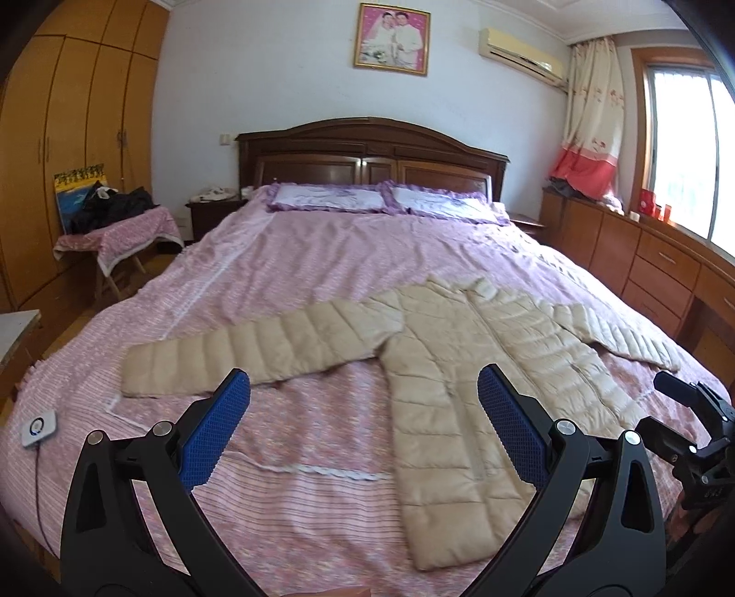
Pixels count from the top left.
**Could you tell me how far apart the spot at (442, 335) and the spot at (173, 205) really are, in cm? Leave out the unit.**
237.5

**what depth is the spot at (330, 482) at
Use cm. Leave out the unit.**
23.0

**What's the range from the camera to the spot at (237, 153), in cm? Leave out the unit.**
177.6

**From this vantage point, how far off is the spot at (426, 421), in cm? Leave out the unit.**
30.0

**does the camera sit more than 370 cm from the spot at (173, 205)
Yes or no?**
no

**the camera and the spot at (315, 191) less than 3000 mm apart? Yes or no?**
yes

